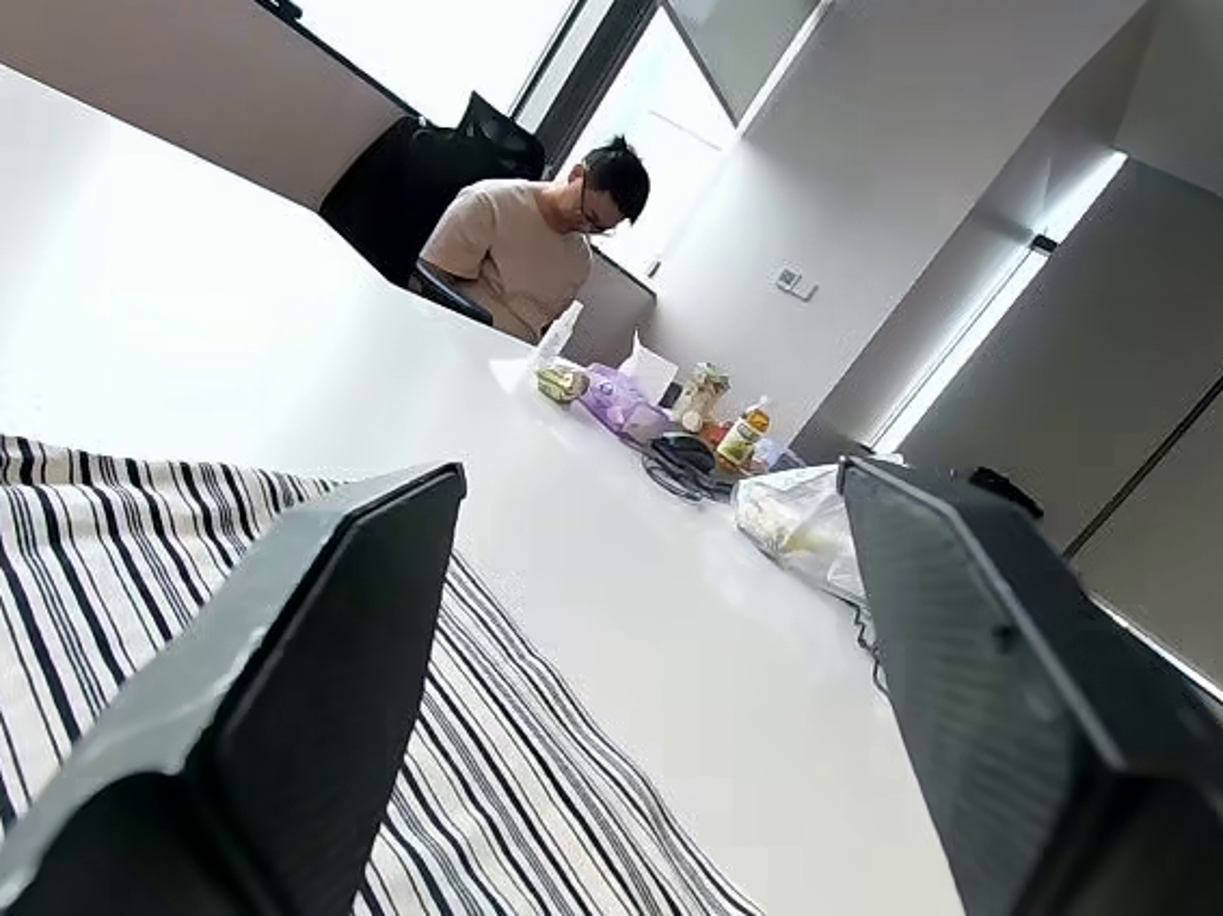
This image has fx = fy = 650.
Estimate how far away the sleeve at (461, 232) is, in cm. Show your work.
Real size ≈ 13.5 cm
Opposite edges: (439, 221), (489, 246)
Size in pixels = √((489 − 439)² + (246 − 221)²) = 56 px
Depth = focal length × real size ÷ size in pixels = 650 × 13.5 ÷ 56 = 156.7 cm
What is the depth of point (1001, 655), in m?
0.06
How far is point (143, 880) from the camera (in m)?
0.05
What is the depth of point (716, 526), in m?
0.86
